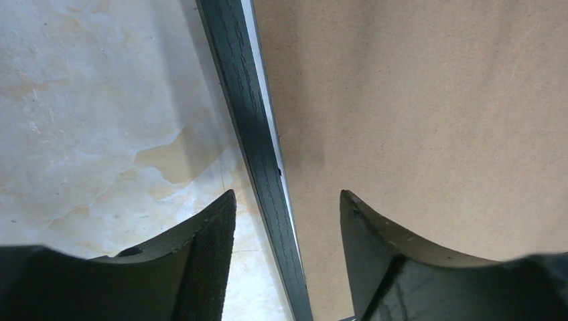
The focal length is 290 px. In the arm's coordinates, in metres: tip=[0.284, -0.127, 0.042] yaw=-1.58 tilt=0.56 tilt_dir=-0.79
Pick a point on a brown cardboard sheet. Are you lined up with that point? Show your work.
Brown cardboard sheet: at (418, 85)
Spot straight below the gripper: (275, 180)
Offset right in the image ≈ 0.094 m
Offset up in the image ≈ 0.046 m
Image right, in the arm's axes = (cos(yaw), sin(yaw)) = (cos(-1.58), sin(-1.58)) = (-0.009, -1.000)
Image up, in the arm's axes = (-sin(yaw), cos(yaw)) = (1.000, -0.009)
Move = offset right · image right + offset up · image up = 0.094 · (-0.009, -1.000) + 0.046 · (1.000, -0.009) = (0.045, -0.094) m
New position = tip + move = (0.284, -0.127) + (0.045, -0.094) = (0.329, -0.221) m
Distance to move = √(0.045² + (-0.094)²) = 0.104 m
Lined up (within 0.02 m)? 0.104 ≥ 0.02, so no
